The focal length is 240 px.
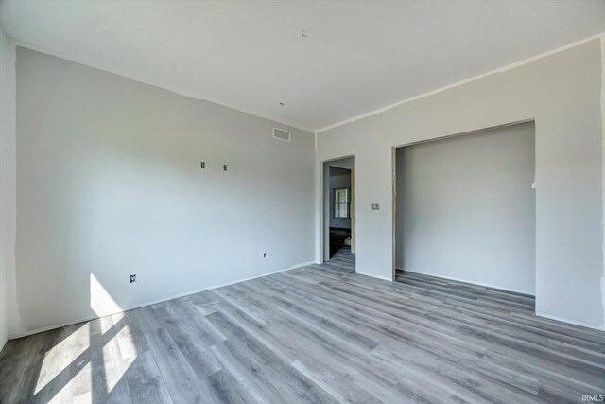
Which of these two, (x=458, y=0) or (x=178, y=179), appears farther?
(x=178, y=179)

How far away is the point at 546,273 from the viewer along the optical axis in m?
2.69

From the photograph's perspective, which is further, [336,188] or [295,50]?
[336,188]

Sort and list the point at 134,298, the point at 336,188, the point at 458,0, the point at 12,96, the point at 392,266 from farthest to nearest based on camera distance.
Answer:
the point at 336,188
the point at 392,266
the point at 134,298
the point at 12,96
the point at 458,0

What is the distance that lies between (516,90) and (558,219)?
1572 millimetres

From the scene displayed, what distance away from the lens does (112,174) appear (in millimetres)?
2928

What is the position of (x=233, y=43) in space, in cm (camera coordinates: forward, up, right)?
(246, 163, -71)

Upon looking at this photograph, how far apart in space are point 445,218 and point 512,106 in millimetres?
1979

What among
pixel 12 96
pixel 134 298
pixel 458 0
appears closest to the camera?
pixel 458 0

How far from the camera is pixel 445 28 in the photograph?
2.28m

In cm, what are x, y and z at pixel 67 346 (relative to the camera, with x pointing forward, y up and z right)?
(226, -136, -222)

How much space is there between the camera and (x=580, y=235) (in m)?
2.51

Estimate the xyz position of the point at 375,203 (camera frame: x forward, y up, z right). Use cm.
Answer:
(434, -3, 133)

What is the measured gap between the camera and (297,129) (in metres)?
5.09

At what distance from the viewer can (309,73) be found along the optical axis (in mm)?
3049

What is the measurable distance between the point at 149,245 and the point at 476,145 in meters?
5.17

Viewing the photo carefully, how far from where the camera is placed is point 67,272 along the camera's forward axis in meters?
2.64

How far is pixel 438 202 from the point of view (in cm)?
436

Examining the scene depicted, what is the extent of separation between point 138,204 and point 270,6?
2726 mm

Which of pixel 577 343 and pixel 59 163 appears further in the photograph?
pixel 59 163

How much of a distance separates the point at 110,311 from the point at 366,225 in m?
3.96

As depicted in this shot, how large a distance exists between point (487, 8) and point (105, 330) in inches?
188

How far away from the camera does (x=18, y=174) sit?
241 cm
